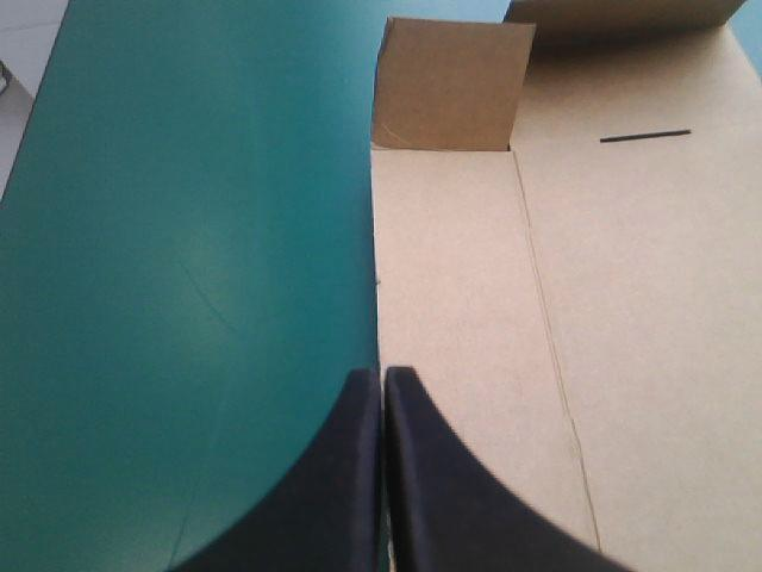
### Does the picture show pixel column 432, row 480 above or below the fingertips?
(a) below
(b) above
a

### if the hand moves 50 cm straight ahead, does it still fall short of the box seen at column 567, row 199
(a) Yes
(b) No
b

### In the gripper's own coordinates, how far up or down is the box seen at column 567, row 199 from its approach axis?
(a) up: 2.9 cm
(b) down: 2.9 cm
b

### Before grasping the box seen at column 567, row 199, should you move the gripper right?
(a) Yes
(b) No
a

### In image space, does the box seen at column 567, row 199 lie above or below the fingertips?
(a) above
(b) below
a

